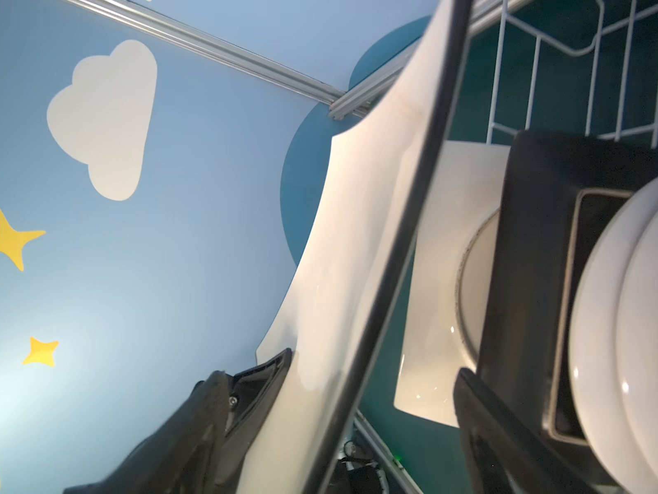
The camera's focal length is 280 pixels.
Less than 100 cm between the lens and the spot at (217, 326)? Yes
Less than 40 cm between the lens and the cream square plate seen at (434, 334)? Yes
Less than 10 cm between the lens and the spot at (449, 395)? No
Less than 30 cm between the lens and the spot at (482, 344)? Yes
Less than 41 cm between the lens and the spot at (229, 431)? Yes
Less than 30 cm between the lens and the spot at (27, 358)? No
